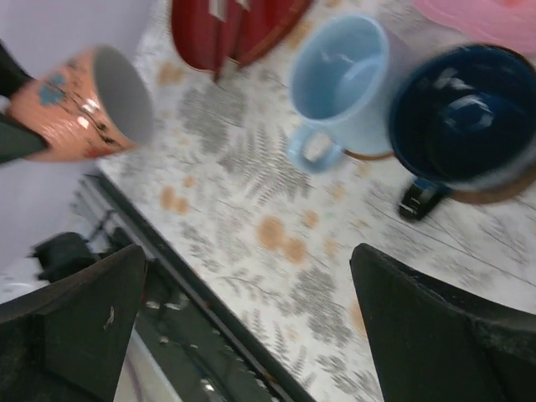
What is the depth value of the pink floral mug at [85, 106]? A rough figure will do. Tell me briefly. Answer: Estimated at 25 centimeters.
Check whether the pink floral mug at [85, 106] measures more than 20 centimeters from side to side. Answer yes or no. Answer: no
Estimate depth: the light-blue cup. A rough figure will do. Tell me briefly. Answer: Maybe 33 centimeters.
